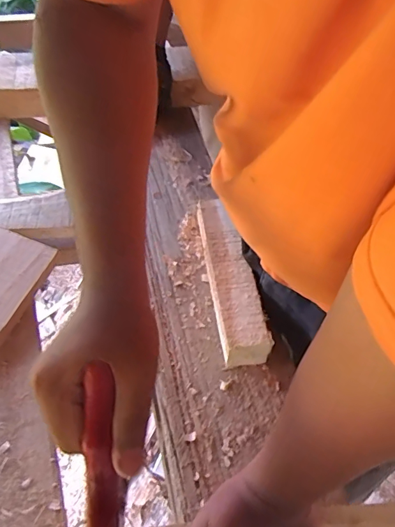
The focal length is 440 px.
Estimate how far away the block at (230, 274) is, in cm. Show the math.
Edges: (218, 199), (251, 365)
Actual size: about 21.1 cm
Apparent size = sqrt((251 - 218)^2 + (365 - 199)^2) = 169 px
Depth = focal length * actual size / apparent size = 440 * 21.1 / 169 = 54.9 cm
